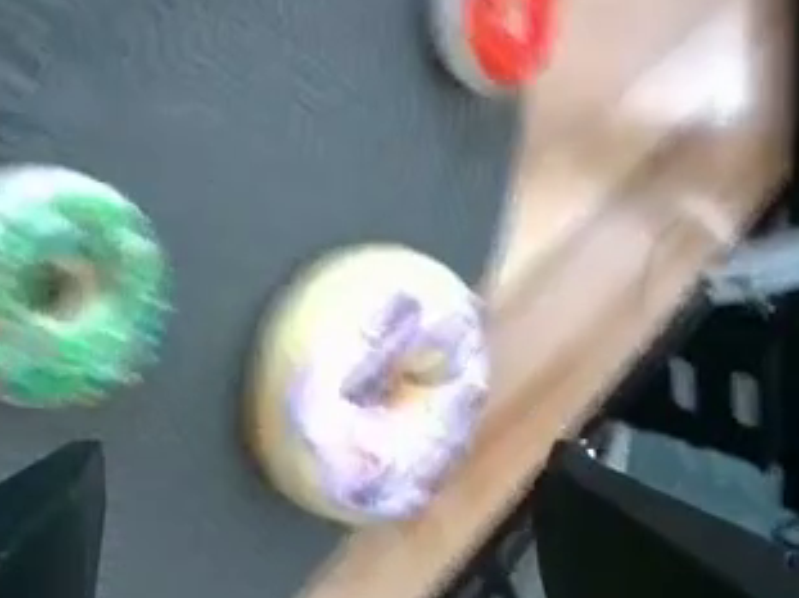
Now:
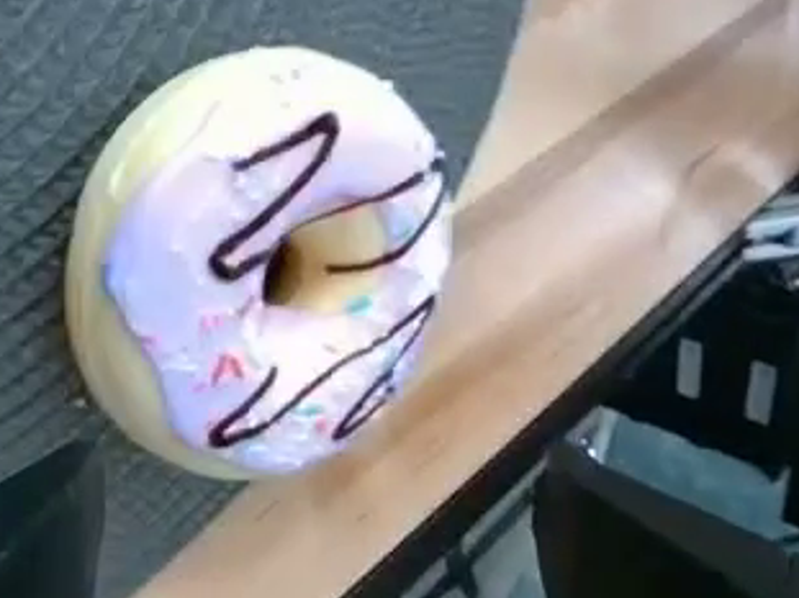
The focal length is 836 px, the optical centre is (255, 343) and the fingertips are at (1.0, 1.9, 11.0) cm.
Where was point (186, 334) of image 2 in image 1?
[339, 440]
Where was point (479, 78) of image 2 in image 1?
[494, 227]
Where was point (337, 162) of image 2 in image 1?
[414, 326]
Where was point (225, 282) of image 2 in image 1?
[357, 405]
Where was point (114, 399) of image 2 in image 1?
[287, 479]
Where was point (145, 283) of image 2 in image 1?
[313, 412]
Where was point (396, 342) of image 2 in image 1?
[461, 425]
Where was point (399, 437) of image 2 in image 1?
[458, 477]
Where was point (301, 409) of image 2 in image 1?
[403, 474]
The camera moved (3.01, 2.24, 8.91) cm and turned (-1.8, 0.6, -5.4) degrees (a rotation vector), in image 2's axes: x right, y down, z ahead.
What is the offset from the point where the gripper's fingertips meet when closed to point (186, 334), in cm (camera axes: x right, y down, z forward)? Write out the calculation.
Same point in image 1: (339, 440)
Lens distortion: small
Without the rotation = (339, 440) rotated by (1.8, -0.6, 5.4) degrees = (322, 420)
Disparity in x = 322 − 186 = 136 px
Pixels from centre = 322 − 255 = 67 px
Depth = (focal length × move right − pixels from centre × move ahead) ÷ disparity = (836 × 3.01 − 67 × 8.91) ÷ 136 = (2516.36 − 596.97) ÷ 136 = 1919.39 ÷ 136 = 14.1 cm
Right of the camera = (x − centre x) × depth ÷ focal length = (186 − 255) × 14.1 ÷ 836 = -1.2 cm
Down from the camera = (y − centre y) × depth ÷ focal length = (334 − 343) × 14.1 ÷ 836 = -0.2 cm
From the fingertips = (right, down, depth) − fingertips = (-1.2, -0.2, 14.1) − (1.0, 1.9, 11.0) = (-2.2, -2.1, 3.1) cm
Would closing now pinch that exact spot? no
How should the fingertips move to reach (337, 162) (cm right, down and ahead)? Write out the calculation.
Same point in image 1: (414, 326)
Lens distortion: small
Without the rotation = (414, 326) rotated by (1.8, -0.6, 5.4) degrees = (407, 314)
Disparity in y = 314 − 162 = 152 px
Pixels from centre = 314 − 343 = -29 px
Depth = (focal length × move down − pixels from centre × move ahead) ÷ disparity = (836 × 2.24 − (-29) × 8.91) ÷ 152 = (1872.64 − (-258.39)) ÷ 152 = 2131.03 ÷ 152 = 14.0 cm
Right of the camera = (x − centre x) × depth ÷ focal length = (337 − 255) × 14.0 ÷ 836 = 1.4 cm
Down from the camera = (y − centre y) × depth ÷ focal length = (162 − 343) × 14.0 ÷ 836 = -3.0 cm
From the fingertips = (right, down, depth) − fingertips = (1.4, -3.0, 14.0) − (1.0, 1.9, 11.0) = (0.4, -4.9, 3.0) cm
Would closing now pinch that exact spot? no
